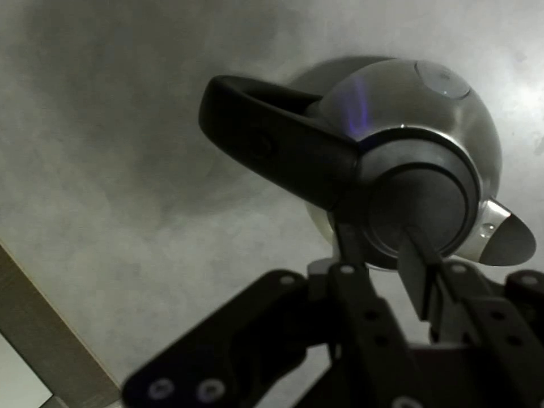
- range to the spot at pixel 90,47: 49.7 centimeters
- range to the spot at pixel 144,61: 48.1 centimeters
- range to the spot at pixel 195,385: 8.5 centimeters
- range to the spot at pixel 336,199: 22.9 centimeters
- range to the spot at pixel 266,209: 49.3 centimeters
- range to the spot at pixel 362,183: 22.1 centimeters
